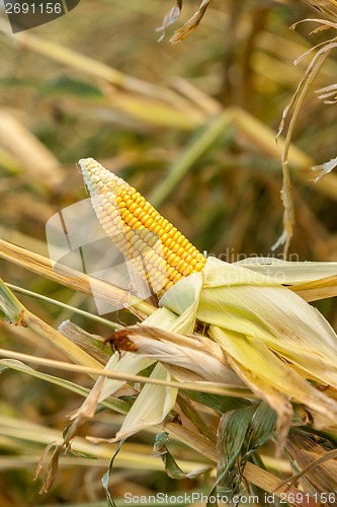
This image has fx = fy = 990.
Q: The yellow corn kernel — how wide is it in reality in cm?
A: Probably around 4.2 cm.
